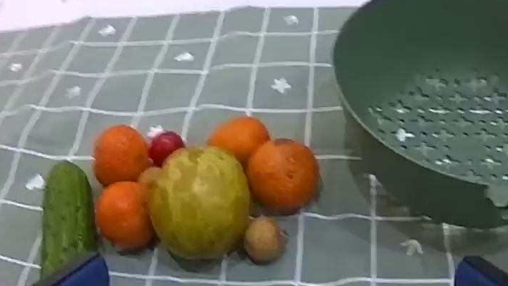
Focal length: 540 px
comparing the yellow-green fruit seen at (201, 197) and the green colander, the one that's actually smaller is the yellow-green fruit.
The displacement taking the green colander seen at (483, 99) to the yellow-green fruit seen at (201, 197), expressed in the camera's left/right, up/down and forward/back, is 20.5cm left, 6.2cm down and 10.7cm back.
from the camera's view, the small brown fruit seen at (264, 239) is, relative to the green colander, on the left.
The answer for where the green colander is vertically in the image relative to the small brown fruit seen at (264, 239) is up.
